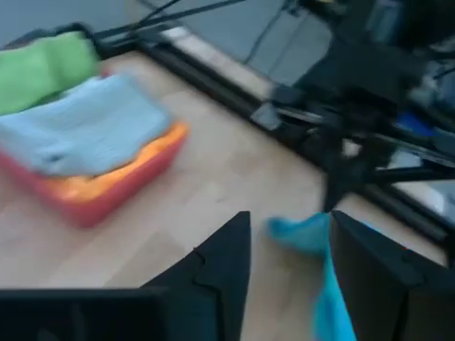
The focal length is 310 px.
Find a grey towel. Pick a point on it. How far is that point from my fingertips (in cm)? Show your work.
Where the fingertips would meet: pixel (291, 226), depth ~ 11.0 cm
Grey towel: pixel (82, 134), depth ~ 36.1 cm
Ahead = object depth - fingertip depth = 36.1 - 11.0 = 25.1 cm
Right of the fingertips ~ -22.4 cm
Down from the fingertips ~ -6.5 cm
Distance = sqrt(ahead**2 + right**2 + down**2) = sqrt(25.1**2 + (-22.4)**2 + (-6.5)**2) = 34.3 cm
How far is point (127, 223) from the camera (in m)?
0.374
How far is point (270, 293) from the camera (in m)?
0.384
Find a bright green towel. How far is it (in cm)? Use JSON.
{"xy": [9, 79], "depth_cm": 36.6}
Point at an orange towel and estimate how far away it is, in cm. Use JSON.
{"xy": [81, 188], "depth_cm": 30.3}
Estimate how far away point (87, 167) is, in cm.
31.9
